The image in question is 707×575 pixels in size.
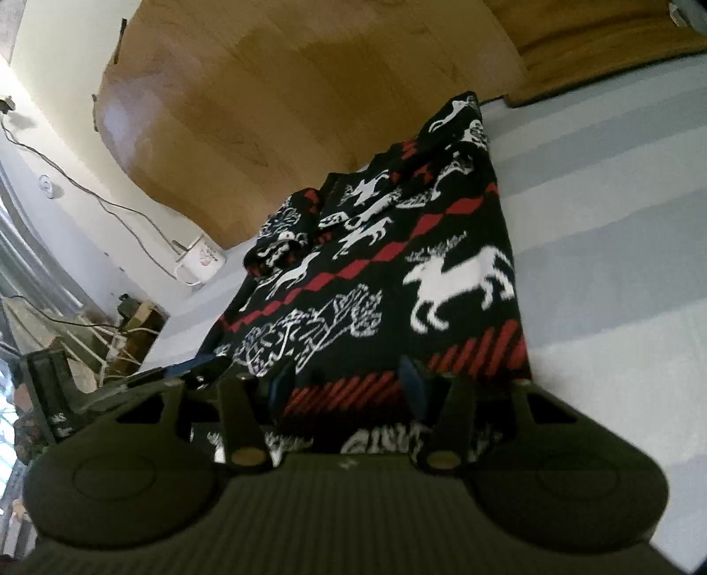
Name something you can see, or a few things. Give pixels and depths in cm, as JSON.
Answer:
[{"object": "ribbed hem", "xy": [477, 354], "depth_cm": 13.5}]

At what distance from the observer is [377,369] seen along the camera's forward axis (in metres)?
0.168

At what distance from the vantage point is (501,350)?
129 mm

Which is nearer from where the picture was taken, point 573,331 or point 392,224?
point 573,331

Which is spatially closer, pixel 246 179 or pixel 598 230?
pixel 598 230

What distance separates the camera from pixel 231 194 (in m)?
0.595

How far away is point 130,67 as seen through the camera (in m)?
0.407

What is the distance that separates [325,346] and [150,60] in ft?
1.992

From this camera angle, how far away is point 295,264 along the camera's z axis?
0.346 m

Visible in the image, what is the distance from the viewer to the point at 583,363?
0.340 ft

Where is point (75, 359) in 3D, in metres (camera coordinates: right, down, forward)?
(-0.692, 0.157, 0.586)

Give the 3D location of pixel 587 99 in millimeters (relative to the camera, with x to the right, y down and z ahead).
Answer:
(222, -189, 217)

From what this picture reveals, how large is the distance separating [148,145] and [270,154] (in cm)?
28.3

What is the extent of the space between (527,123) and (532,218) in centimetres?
15.9

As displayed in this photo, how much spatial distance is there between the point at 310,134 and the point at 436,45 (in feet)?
0.797

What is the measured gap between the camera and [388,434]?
0.136 metres

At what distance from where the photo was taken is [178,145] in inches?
20.57
